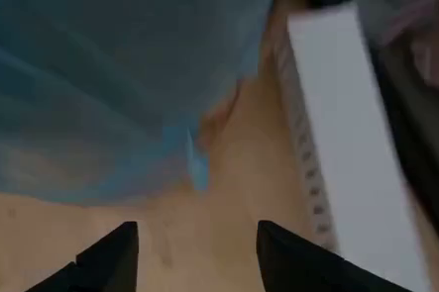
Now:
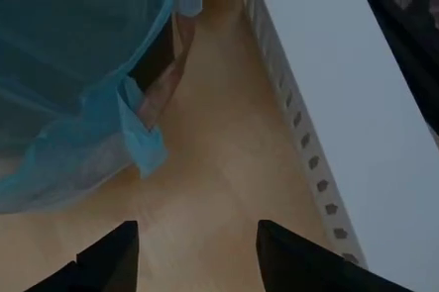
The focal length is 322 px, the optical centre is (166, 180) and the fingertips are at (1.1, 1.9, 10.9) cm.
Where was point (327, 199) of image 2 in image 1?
[316, 202]
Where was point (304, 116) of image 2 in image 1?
[308, 139]
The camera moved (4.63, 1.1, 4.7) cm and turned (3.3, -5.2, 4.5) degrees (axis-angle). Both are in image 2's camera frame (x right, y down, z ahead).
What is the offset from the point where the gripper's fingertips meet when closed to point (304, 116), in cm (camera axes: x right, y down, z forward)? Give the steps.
Same point in image 1: (308, 139)
Lens distortion: small
With the camera's turn undone = (308, 139) rotated by (-3.3, 5.2, -4.5) degrees = (340, 144)
Shift in x = 340 - 304 = 36 px
Pixels from centre = 340 - 166 = 174 px
Depth = (focal length * move right - pixels from centre * move ahead) / shift = (322 * 4.63 - 174 * 4.7) / 36 = (1490.86 - 817.8) / 36 = 673.06 / 36 = 18.7 cm
Right of the camera = (x - centre x) * depth / focal length = (304 - 166) * 18.7 / 322 = 8.0 cm
Down from the camera = (y - centre y) * depth / focal length = (116 - 180) * 18.7 / 322 = -3.7 cm
From the fingertips = (right, down, depth) - fingertips = (8.0, -3.7, 18.7) - (1.1, 1.9, 10.9) = (6.9, -5.6, 7.8) cm
Between the fingers? no
